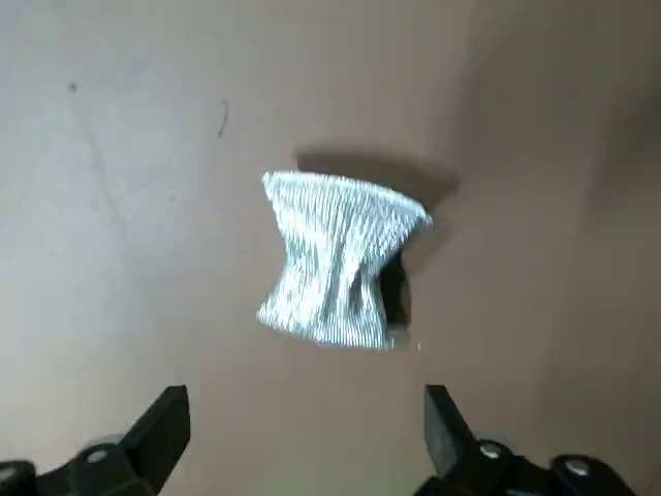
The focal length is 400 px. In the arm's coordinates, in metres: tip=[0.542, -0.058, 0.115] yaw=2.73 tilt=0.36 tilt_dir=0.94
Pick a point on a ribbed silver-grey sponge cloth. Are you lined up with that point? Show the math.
Ribbed silver-grey sponge cloth: pixel (336, 258)
Where the gripper would land: (329, 278)
Gap right in the picture ~ 0.004 m
Gap up in the picture ~ 0.013 m
Picture right, in the arm's axes = (cos(yaw), sin(yaw)) = (cos(2.73), sin(2.73)) = (-0.916, 0.400)
Picture up, in the arm's axes = (-sin(yaw), cos(yaw)) = (-0.400, -0.916)
Move = gap right * picture right + gap up * picture up = 0.004 * (-0.916, 0.400) + 0.013 * (-0.400, -0.916) = (-0.009, -0.010) m
New position = tip + move = (0.542, -0.058) + (-0.009, -0.010) = (0.533, -0.068) m
Length of the move = sqrt((-0.009)**2 + (-0.010)**2) = 0.013 m
Lined up (within 0.02 m)? 0.013 < 0.02, so yes
